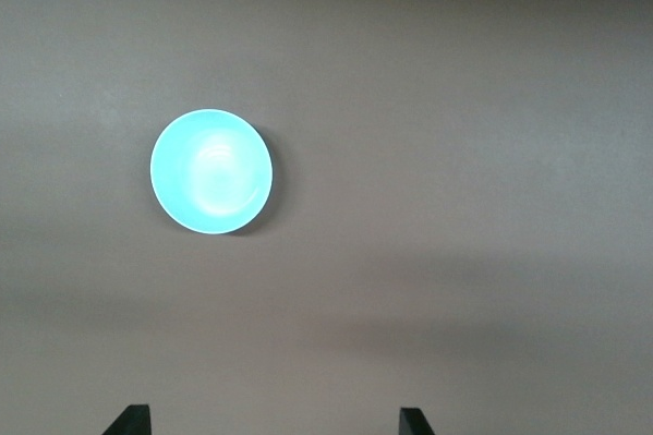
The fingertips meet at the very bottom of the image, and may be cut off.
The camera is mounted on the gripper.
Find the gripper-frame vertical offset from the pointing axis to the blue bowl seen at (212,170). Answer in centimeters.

12.4 centimeters up

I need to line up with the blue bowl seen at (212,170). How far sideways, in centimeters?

8.7 centimeters left

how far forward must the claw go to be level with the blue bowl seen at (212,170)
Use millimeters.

301 millimeters

